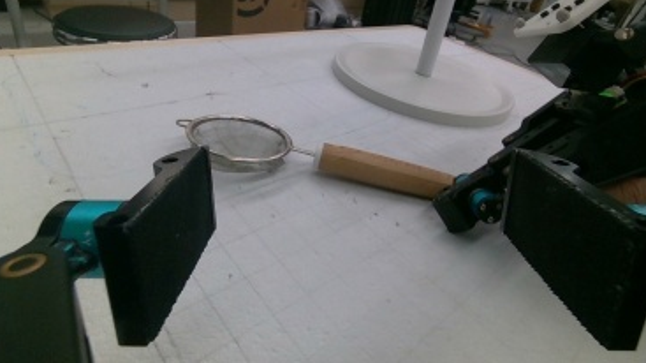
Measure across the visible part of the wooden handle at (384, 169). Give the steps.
Real size ~ 2.0 cm
Opposite edges: (380, 187), (387, 158)
Apparent size = sqrt((387 - 380)**2 + (187 - 158)**2) = 30 px
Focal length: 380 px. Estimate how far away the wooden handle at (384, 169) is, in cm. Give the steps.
Depth = focal length * real size / apparent size = 380 * 2.0 / 30 = 25.3 cm
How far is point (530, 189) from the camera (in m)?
0.09
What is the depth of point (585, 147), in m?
0.19
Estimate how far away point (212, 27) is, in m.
1.86
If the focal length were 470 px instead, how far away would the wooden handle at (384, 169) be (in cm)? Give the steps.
Depth = focal length * real size / apparent size = 470 * 2.0 / 30 = 31.3 cm
